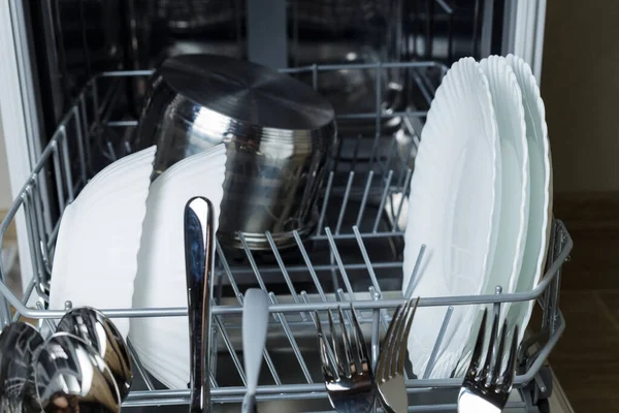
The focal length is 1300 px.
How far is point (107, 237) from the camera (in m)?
0.89
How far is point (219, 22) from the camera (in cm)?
132.4
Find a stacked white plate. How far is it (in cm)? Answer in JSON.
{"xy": [477, 204], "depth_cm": 97.7}
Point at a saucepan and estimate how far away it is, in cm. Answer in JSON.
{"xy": [251, 136], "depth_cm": 102.5}
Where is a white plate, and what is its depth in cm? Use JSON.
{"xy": [452, 210], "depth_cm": 99.9}
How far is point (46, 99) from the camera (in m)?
1.05
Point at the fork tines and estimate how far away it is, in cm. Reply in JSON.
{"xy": [396, 342], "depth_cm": 87.0}
